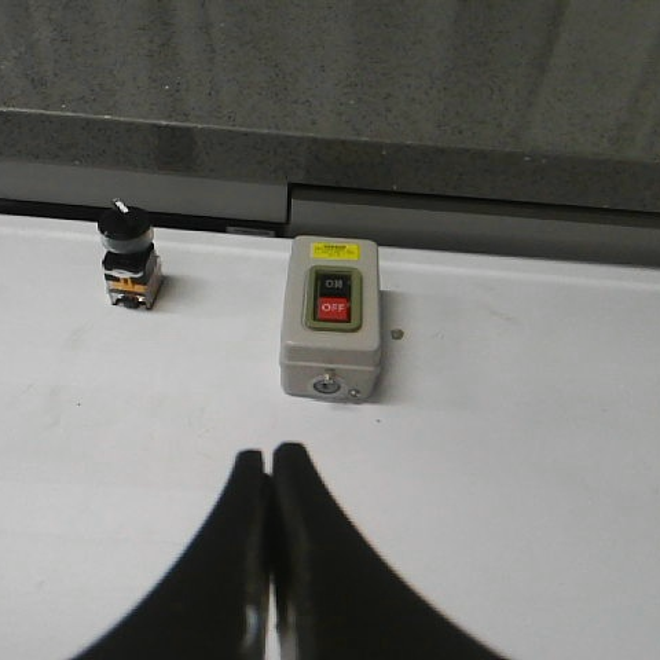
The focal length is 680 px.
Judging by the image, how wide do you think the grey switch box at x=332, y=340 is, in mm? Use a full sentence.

A grasp on the grey switch box at x=332, y=340 requires a jaw opening of about 56 millimeters.

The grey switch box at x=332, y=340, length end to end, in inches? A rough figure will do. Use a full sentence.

Taking its longest dimension, the grey switch box at x=332, y=340 measures about 4 inches.

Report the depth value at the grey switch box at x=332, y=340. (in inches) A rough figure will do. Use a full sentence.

The grey switch box at x=332, y=340 has a depth from the camera of 15 inches.

